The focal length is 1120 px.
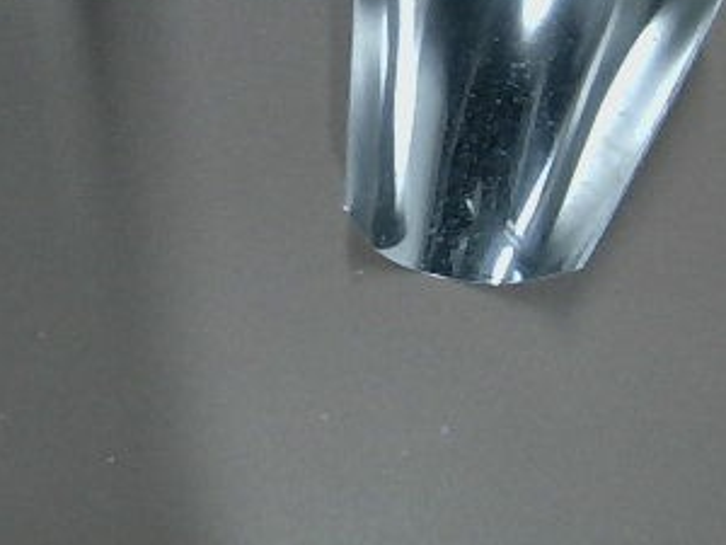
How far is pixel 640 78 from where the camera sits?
0.311m

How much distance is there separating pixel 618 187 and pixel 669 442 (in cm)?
8.1

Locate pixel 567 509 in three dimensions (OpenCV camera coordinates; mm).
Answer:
(60, 71, 343)

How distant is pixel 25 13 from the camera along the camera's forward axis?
326mm

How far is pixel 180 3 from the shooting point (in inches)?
12.97

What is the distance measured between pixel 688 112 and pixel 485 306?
0.263 feet

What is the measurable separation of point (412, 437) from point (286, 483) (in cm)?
4.0

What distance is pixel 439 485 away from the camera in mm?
341

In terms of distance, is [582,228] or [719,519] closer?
[582,228]

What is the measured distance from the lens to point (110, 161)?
1.083ft

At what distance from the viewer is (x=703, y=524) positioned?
0.346 meters

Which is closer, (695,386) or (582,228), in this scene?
(582,228)

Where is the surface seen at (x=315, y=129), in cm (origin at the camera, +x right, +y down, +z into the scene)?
(-1.4, -4.2, 33.4)

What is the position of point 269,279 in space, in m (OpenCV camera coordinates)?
(-0.028, 0.002, 0.335)

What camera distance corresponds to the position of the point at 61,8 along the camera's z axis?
0.327m

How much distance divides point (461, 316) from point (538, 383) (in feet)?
0.100

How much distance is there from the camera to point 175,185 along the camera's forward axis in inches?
13.06

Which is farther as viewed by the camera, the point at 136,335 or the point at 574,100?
the point at 136,335

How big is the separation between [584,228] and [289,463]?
11.0 cm

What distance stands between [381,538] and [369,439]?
0.030m

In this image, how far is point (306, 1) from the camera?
0.332m
